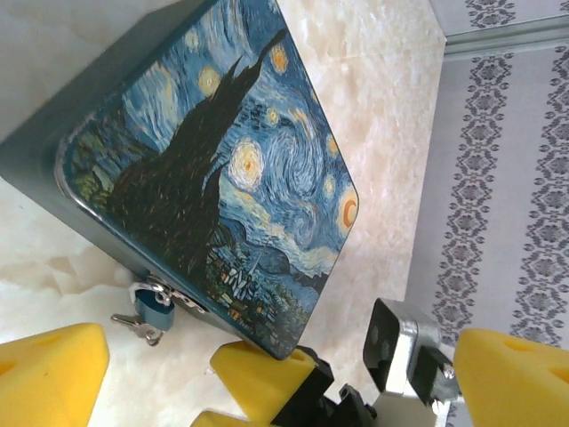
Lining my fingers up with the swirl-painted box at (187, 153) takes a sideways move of 3.7 centimetres to the left.
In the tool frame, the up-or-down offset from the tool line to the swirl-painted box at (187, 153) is 3.5 centimetres up.
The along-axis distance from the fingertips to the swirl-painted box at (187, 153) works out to 6.2 centimetres.
